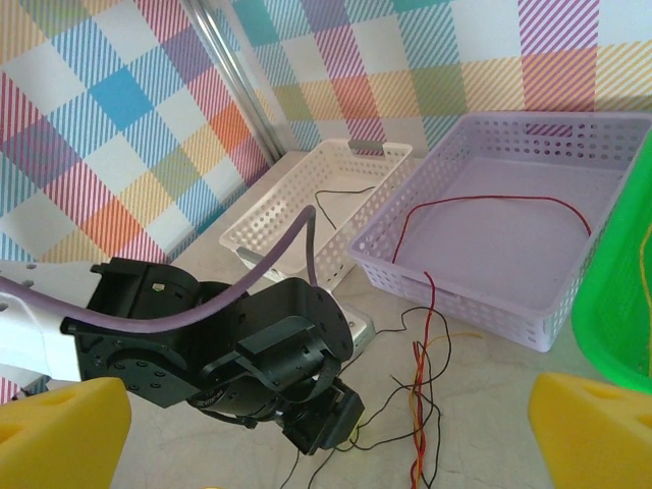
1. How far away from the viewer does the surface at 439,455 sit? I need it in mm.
382
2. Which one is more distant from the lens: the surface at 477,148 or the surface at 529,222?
surface at 477,148
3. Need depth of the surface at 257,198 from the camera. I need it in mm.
893
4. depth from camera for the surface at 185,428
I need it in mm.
519
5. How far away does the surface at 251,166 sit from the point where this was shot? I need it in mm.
1005
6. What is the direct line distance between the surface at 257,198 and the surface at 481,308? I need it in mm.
593
